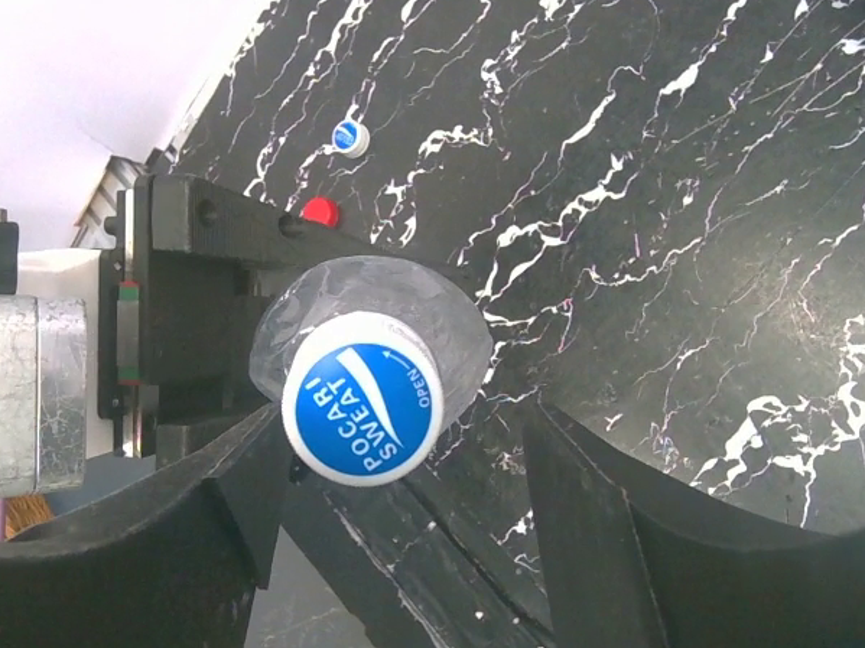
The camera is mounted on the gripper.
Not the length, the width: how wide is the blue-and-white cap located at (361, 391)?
28 mm
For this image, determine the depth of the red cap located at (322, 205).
559 mm
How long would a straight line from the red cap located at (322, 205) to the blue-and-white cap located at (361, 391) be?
473 mm
